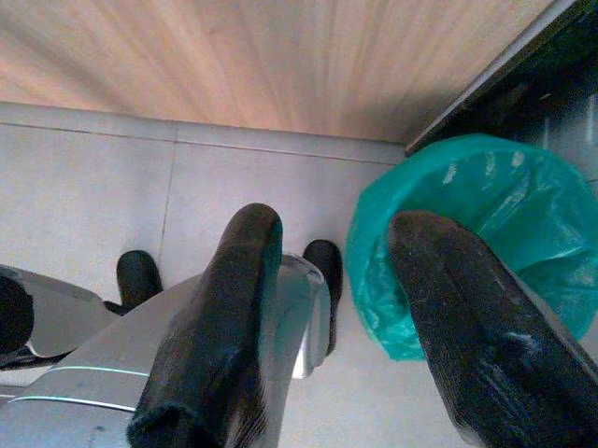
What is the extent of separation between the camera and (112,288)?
68.0 cm

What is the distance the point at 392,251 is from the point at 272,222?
33 mm

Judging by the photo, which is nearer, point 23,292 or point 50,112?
point 23,292

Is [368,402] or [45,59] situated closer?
[45,59]

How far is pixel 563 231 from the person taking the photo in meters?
0.394

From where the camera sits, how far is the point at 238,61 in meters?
0.408

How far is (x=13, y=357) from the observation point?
36.0 centimetres

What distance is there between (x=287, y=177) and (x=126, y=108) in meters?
0.295

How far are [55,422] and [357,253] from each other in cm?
34.6

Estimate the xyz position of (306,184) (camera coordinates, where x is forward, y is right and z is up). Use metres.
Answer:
(0.665, 0.012, 0.059)

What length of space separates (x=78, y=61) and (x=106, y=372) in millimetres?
445

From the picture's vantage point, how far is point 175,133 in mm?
681

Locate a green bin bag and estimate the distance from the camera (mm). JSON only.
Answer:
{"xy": [495, 205], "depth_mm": 439}

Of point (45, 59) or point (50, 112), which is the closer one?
point (45, 59)

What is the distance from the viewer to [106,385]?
13.9cm

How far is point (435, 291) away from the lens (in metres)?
0.073

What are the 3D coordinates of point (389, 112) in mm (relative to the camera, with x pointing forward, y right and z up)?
(505, 121, 142)

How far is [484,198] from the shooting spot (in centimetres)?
43.6
